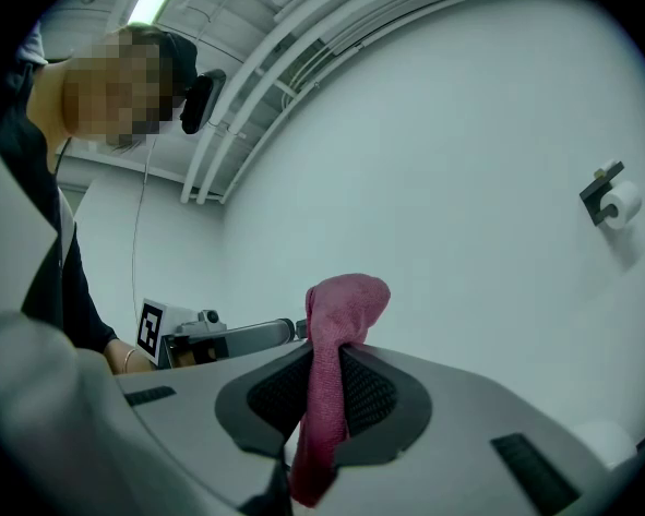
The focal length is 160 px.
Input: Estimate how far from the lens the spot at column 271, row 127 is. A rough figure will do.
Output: 1.08 m.
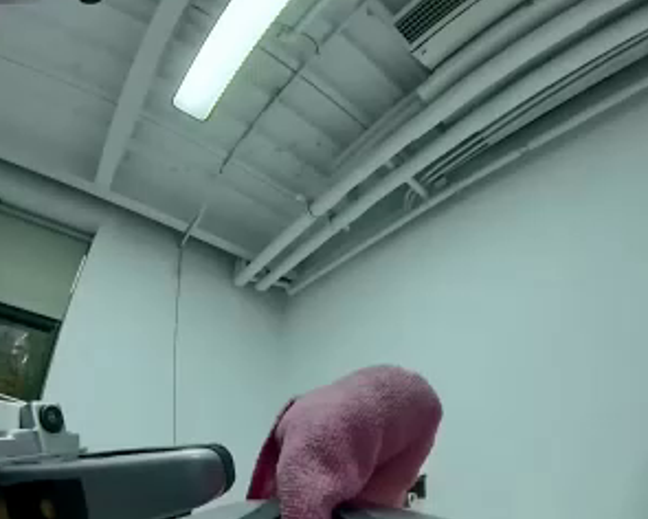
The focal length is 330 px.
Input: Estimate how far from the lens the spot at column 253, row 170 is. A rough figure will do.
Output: 2.17 m.
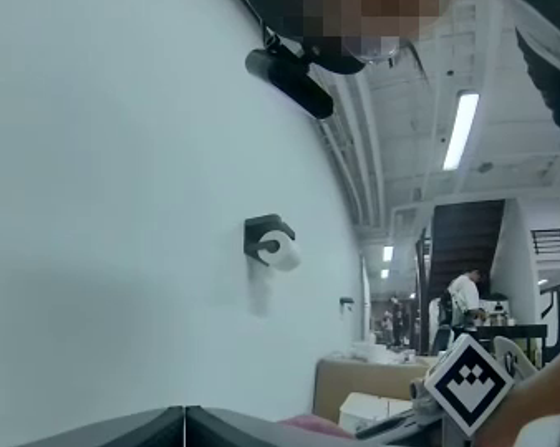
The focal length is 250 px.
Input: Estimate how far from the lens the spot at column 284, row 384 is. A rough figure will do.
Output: 0.83 m.
